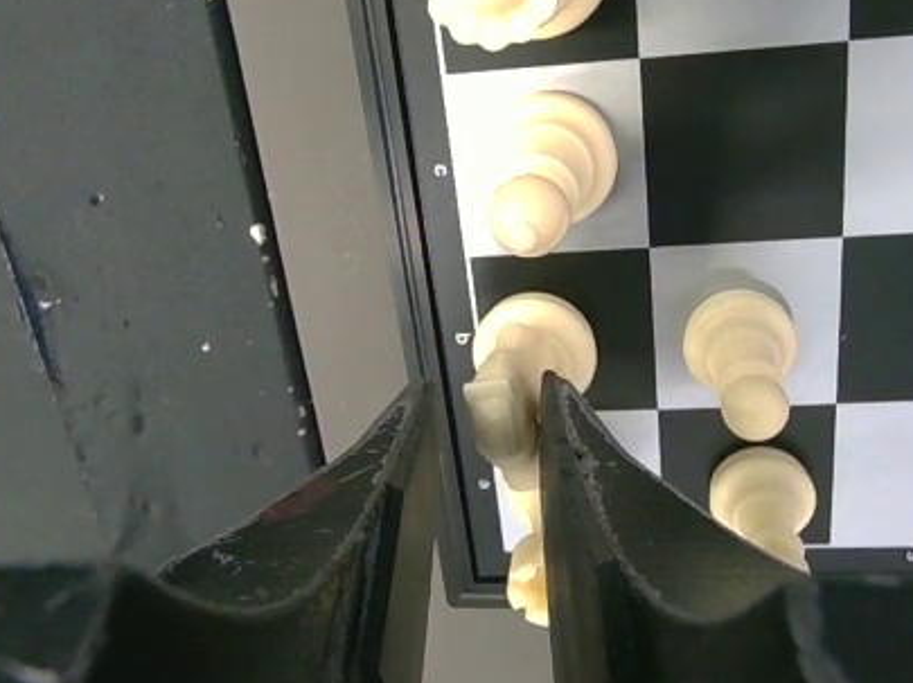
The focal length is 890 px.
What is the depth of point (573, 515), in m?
0.092
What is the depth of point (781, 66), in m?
0.152
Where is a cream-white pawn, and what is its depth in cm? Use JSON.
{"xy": [765, 494], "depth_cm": 17.3}
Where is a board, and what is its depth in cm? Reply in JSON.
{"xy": [905, 50], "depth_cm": 14.9}
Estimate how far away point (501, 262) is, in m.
0.173
